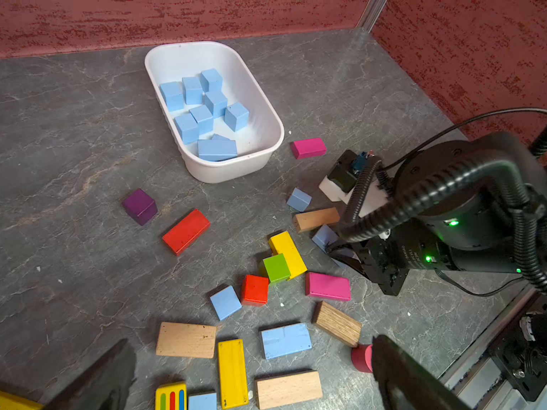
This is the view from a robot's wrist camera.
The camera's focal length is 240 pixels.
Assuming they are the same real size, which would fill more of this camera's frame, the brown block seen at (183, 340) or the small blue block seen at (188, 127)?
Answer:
The brown block.
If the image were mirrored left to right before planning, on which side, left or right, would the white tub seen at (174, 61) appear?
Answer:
Right.
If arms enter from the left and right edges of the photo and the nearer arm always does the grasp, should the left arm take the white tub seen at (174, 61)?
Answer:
Yes.
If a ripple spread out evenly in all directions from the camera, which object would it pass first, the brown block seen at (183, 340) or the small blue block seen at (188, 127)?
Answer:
The brown block.
